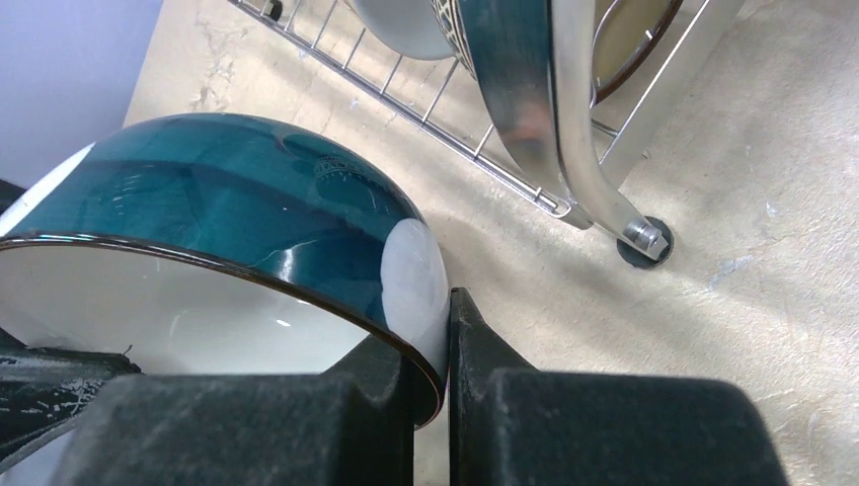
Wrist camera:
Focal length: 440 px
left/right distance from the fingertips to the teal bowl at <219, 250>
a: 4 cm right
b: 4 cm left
b
